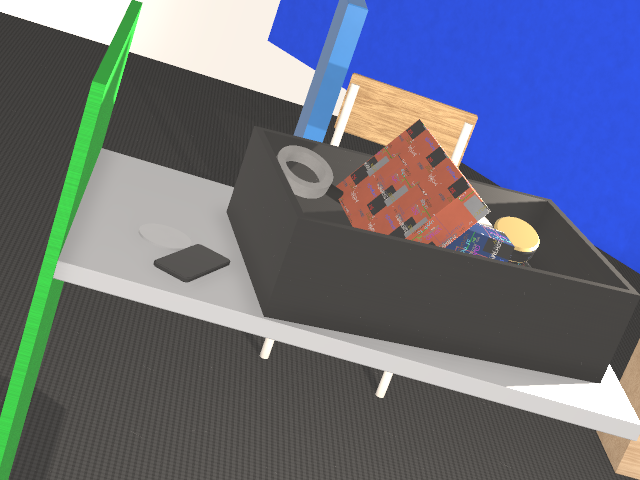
Q: Camera distance of the point at <577, 247> in m? Leave out the unit.
A: 2.29
Q: Estimate the distance from the camera to the point at <608, 242>. Measure in m. Leave out the unit.
A: 6.15
Q: The can at <519, 237> — depth in m? Leave out the unit.
A: 2.22
Q: Give the depth of the box at <412, 192> relative to the camera. Measure in m. Leave out the unit.
A: 2.09
Q: Tell me how far it is between the can at <519, 237> and the phone at <191, 263>. Measure in m. Leave out the unit.
A: 0.58
